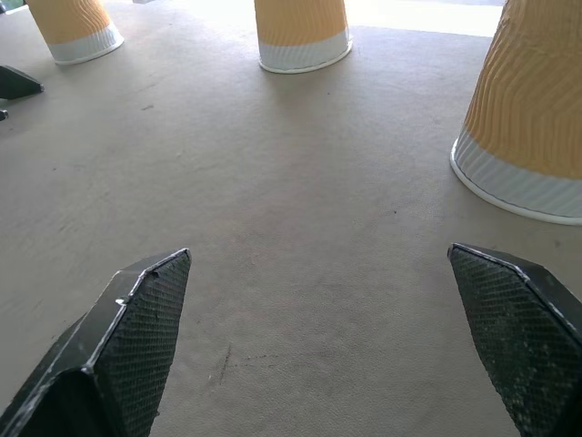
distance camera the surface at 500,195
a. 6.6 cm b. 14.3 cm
b. 14.3 cm

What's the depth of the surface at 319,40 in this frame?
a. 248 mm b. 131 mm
a. 248 mm

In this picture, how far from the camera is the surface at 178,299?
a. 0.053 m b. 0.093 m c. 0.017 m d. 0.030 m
b. 0.093 m

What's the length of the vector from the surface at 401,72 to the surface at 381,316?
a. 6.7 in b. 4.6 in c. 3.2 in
a. 6.7 in

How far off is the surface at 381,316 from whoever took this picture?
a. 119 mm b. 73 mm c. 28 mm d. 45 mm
a. 119 mm

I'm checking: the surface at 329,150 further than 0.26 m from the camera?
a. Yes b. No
b. No

